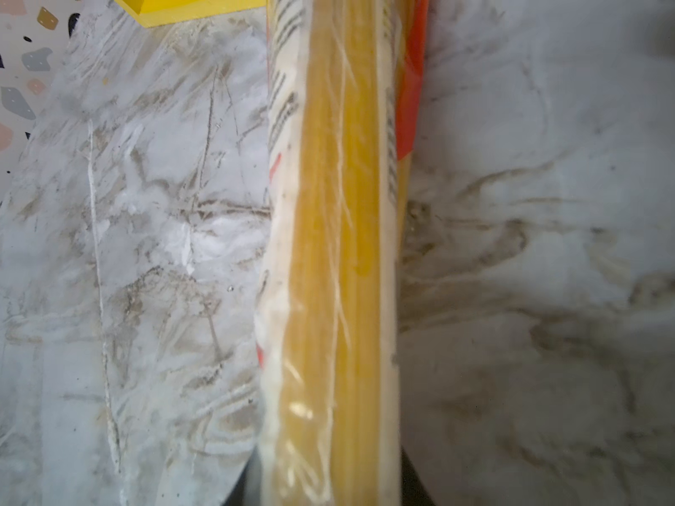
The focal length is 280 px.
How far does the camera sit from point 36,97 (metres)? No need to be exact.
roughly 0.39m
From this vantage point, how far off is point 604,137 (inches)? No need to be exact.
roughly 4in
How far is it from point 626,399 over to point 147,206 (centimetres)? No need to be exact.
roughly 26cm
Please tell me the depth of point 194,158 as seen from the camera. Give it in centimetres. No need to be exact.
roughly 19cm
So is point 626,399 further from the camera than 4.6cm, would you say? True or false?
true
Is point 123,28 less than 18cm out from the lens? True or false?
false
